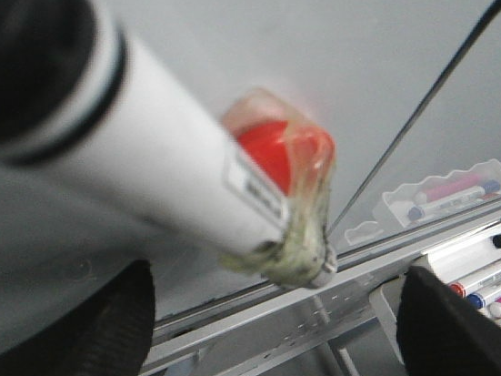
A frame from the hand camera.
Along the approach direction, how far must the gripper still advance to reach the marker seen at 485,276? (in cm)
The marker seen at 485,276 lies ahead of the gripper tips, along the gripper axis, by 28.8 cm.
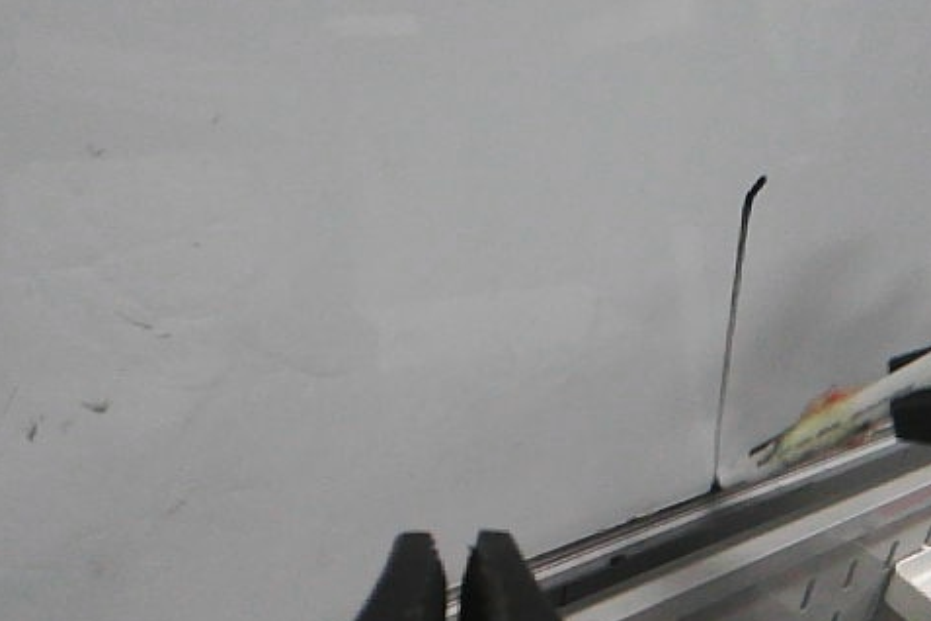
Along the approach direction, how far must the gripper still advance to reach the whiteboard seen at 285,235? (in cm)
The whiteboard seen at 285,235 lies ahead of the gripper tips, along the gripper axis, by 17.6 cm.
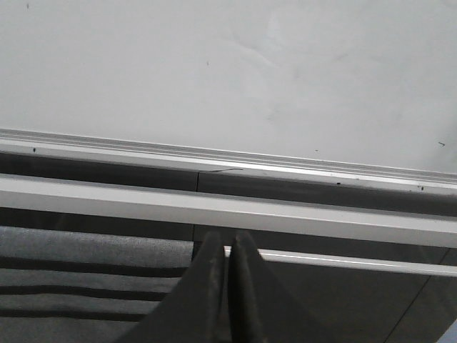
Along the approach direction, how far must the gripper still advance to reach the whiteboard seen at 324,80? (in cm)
The whiteboard seen at 324,80 lies ahead of the gripper tips, along the gripper axis, by 12.8 cm.
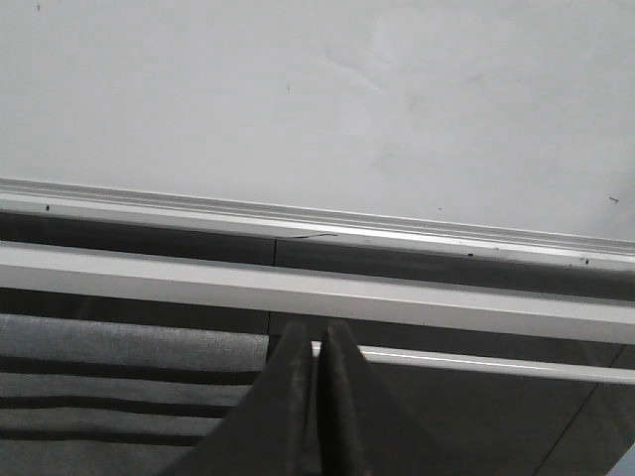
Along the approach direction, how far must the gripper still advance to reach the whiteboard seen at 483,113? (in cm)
The whiteboard seen at 483,113 lies ahead of the gripper tips, along the gripper axis, by 12.7 cm.
